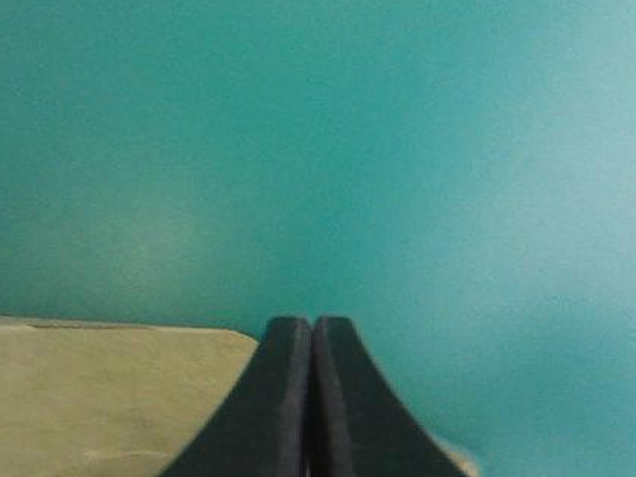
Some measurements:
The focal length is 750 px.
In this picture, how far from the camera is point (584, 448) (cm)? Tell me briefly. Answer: Maybe 26 cm.
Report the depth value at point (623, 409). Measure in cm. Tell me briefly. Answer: Roughly 26 cm.
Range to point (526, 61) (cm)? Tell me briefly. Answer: 28 cm.
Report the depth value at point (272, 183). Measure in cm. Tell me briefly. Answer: Estimated at 31 cm.
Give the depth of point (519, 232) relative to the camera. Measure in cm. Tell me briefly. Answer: Depth: 27 cm.
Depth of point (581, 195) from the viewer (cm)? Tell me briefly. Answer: Roughly 27 cm from the viewpoint.
